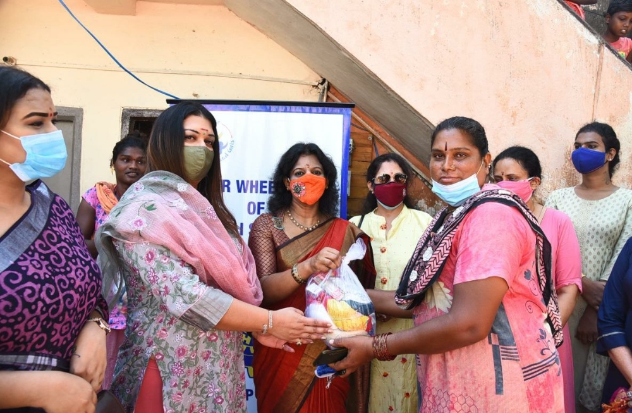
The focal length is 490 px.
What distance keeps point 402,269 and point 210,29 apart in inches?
125

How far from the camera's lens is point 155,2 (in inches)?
192

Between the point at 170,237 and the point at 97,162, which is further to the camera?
the point at 97,162

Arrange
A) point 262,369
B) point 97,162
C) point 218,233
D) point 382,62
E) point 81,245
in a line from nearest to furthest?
point 81,245 < point 218,233 < point 262,369 < point 382,62 < point 97,162

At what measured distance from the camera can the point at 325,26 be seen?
381 cm

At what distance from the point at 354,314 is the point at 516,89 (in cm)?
248

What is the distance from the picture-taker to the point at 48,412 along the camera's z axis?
143 cm

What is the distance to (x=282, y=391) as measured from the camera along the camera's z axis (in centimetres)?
269

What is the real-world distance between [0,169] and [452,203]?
1626 millimetres

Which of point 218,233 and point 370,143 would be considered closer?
point 218,233

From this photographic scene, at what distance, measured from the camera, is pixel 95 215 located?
371 cm

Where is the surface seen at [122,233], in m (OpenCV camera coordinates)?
(-0.77, 0.11, 1.94)

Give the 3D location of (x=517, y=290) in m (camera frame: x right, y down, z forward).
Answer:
(0.73, 0.30, 1.77)

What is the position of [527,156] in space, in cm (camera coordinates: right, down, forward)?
(143, -34, 330)

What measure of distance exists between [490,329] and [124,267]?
149cm

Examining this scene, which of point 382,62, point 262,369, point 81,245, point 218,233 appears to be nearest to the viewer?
point 81,245

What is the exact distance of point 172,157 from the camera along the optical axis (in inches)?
86.5

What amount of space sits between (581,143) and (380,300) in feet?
6.30

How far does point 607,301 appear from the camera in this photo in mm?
2613

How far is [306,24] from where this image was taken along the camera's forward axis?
13.0 ft

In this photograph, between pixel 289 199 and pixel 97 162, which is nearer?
pixel 289 199

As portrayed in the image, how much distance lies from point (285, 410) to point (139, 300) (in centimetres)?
110

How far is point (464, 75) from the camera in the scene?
3.78m
